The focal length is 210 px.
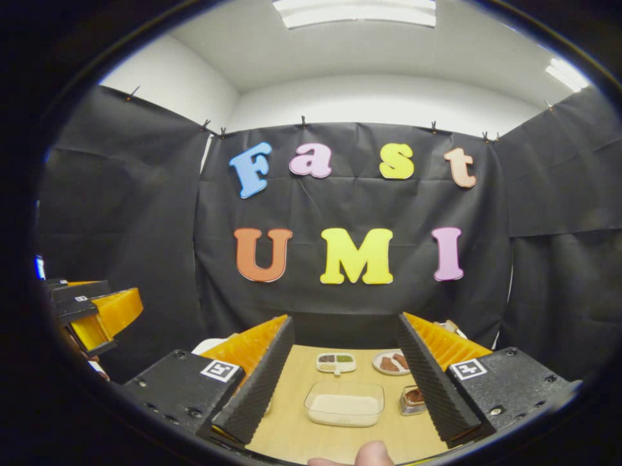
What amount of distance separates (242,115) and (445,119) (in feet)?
5.733

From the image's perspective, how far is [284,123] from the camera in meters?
1.196

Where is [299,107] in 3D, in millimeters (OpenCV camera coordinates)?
(-147, -1178, 1431)

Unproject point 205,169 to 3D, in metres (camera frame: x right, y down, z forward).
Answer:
(-0.659, -0.432, 1.098)

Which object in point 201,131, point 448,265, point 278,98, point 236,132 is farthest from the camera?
point 278,98

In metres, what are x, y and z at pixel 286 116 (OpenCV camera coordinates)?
(-0.242, -1.065, 1.434)

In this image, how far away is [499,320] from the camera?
2.393 feet

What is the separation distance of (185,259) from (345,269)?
2.772 ft

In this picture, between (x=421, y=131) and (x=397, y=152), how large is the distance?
28.4 cm

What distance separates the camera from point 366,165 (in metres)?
1.059

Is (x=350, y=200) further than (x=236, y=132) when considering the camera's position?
No

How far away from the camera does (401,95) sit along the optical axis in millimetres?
1274

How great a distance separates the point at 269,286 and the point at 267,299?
0.265ft

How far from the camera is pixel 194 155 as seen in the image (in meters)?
0.974

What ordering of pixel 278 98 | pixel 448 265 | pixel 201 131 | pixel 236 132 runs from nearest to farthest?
pixel 448 265 → pixel 201 131 → pixel 236 132 → pixel 278 98

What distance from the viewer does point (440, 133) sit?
1013 mm

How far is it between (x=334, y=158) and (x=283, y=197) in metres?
0.371

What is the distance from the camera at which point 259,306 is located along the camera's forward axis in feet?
3.312

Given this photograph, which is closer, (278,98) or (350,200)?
(350,200)

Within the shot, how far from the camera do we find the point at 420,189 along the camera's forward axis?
990 mm

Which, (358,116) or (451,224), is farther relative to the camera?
(358,116)

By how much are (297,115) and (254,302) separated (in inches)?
60.39

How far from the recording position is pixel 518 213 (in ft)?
2.287
